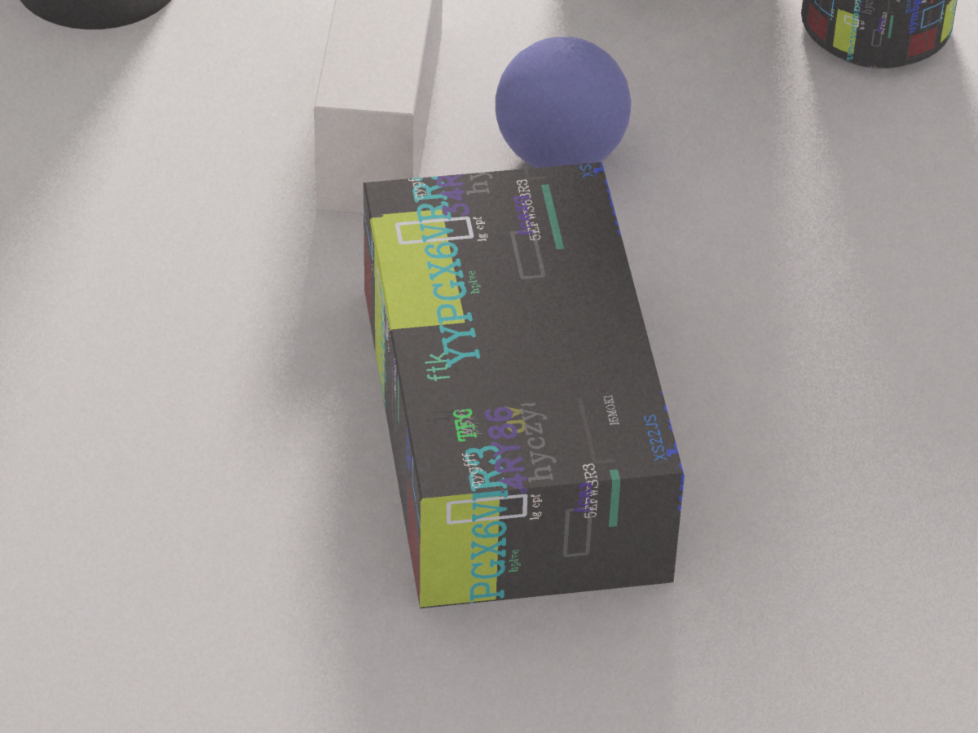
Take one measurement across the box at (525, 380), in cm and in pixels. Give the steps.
Real span ≈ 10.6 cm
Edge pixels: (385, 405), (653, 359)
Span in the image = √((653 - 385)² + (405 - 359)²) = 272 px
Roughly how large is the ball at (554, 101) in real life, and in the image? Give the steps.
Real span ≈ 5.6 cm
Edge pixels: (494, 106), (629, 95)
Span in the image = √((629 - 494)² + (106 - 95)²) = 135 px
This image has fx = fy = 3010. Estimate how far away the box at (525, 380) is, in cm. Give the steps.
Distance from the camera = focal length × real span / span in the image = 3010 × 10.6 / 272 = 117.3 cm
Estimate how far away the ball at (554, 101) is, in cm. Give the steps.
Distance from the camera = focal length × real span / span in the image = 3010 × 5.6 / 135 = 124.9 cm
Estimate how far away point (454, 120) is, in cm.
129.0
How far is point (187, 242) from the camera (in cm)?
123.4
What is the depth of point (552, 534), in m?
1.082
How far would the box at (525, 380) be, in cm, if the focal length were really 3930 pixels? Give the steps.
Distance from the camera = focal length × real span / span in the image = 3930 × 10.6 / 272 = 153.2 cm
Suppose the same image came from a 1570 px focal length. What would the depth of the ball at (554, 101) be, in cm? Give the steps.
Distance from the camera = focal length × real span / span in the image = 1570 × 5.6 / 135 = 65.1 cm
